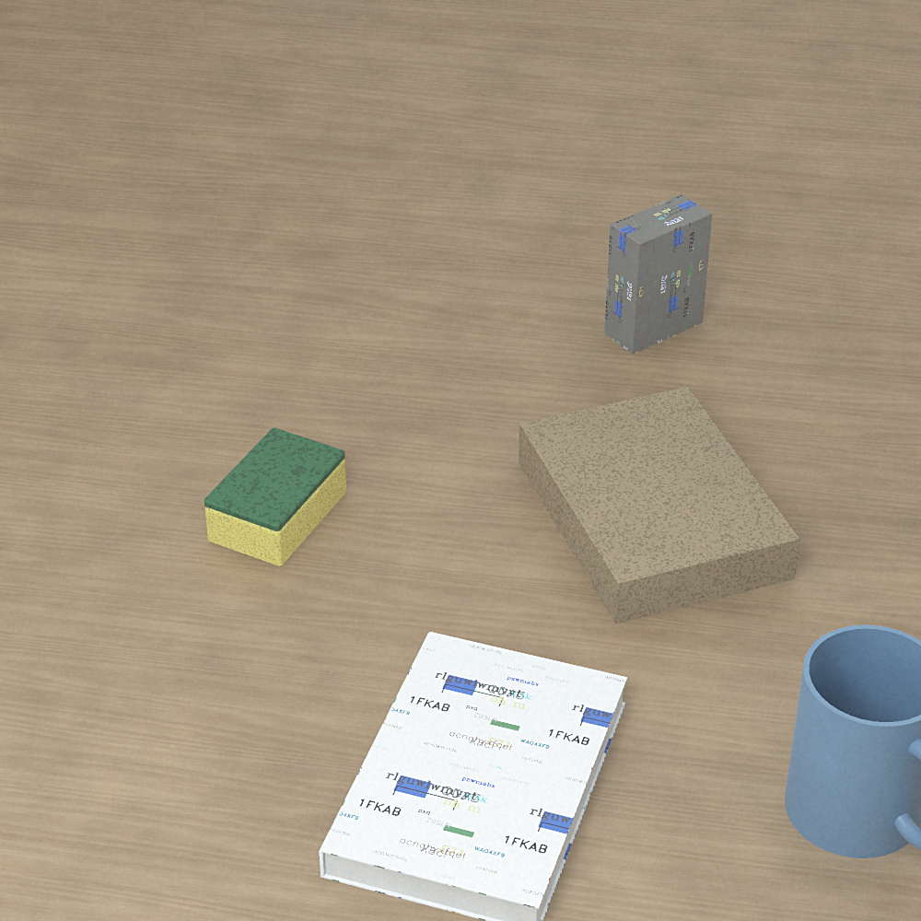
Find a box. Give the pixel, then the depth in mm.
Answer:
(657, 273), 1489 mm

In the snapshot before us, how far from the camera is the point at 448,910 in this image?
3.701 feet

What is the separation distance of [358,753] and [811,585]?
1.030ft

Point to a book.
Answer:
(476, 781)

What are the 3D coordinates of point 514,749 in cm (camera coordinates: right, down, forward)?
(3.0, 16.2, 119.0)

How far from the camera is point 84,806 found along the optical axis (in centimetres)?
118.6

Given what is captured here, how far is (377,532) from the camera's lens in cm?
136.8

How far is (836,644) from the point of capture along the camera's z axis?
45.33 inches

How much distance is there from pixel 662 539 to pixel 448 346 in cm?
28.7

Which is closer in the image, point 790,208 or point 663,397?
point 663,397

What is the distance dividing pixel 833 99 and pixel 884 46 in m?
0.111

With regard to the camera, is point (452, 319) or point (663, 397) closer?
point (663, 397)

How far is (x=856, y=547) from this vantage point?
135.7cm

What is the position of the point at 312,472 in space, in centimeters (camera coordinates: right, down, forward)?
(-9.5, 0.8, 135.9)

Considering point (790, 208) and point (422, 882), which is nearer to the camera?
point (422, 882)

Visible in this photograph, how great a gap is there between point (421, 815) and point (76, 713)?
0.746 ft

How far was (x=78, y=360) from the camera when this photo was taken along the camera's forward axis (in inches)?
59.64

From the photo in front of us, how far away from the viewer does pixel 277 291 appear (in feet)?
5.194

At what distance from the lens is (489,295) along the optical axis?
158.0 cm
